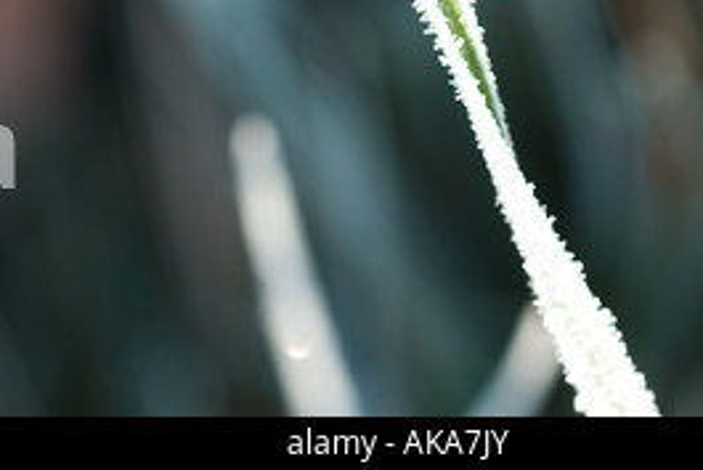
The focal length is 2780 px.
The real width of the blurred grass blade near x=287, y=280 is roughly 0.5 cm.
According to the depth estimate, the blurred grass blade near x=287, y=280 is 24.7 cm from the camera.
